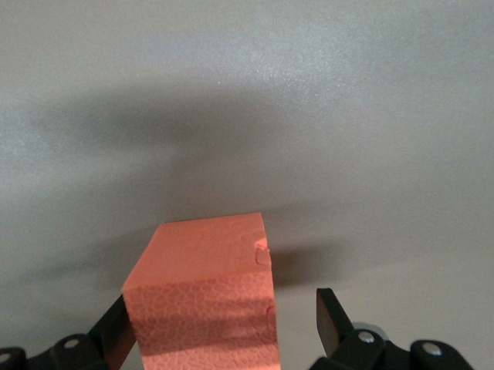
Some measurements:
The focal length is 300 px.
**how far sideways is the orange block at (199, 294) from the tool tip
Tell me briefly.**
From here, 0.3 in left.

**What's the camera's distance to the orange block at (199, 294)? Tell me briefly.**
I'd estimate 4.4 in.

